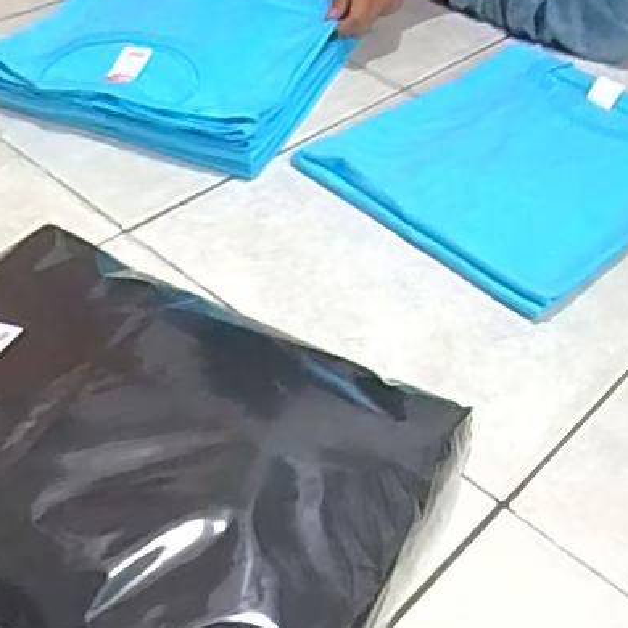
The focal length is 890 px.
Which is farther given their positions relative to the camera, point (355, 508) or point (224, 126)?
point (224, 126)

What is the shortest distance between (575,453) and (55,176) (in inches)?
20.56

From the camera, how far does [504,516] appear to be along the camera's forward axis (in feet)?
1.935

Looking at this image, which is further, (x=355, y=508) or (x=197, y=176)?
(x=197, y=176)

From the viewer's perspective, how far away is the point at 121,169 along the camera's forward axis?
0.840 m

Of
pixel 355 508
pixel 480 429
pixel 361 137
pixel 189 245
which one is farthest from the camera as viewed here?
pixel 361 137

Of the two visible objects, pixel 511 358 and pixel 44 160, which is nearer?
pixel 511 358

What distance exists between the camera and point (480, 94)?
3.032 ft

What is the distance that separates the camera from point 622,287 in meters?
0.742

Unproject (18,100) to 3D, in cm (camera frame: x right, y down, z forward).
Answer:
(-28.0, -20.2, 85.5)

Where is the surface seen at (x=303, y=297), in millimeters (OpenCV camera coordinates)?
(-8, -14, 725)

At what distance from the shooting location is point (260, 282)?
74.2cm

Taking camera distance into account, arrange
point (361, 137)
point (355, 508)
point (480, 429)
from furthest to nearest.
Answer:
point (361, 137)
point (480, 429)
point (355, 508)

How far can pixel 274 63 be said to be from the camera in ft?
2.987

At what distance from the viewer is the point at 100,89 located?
32.63 inches

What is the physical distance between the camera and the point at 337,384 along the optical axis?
59.0 centimetres

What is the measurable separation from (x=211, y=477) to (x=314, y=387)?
9.8 centimetres

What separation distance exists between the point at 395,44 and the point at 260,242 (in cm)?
40.6

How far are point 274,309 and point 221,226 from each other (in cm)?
11.6

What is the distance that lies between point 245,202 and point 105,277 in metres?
0.206

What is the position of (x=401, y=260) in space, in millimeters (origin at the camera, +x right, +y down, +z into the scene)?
(75, -46, 761)

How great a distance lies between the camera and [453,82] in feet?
3.090

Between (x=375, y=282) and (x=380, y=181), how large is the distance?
0.401 feet
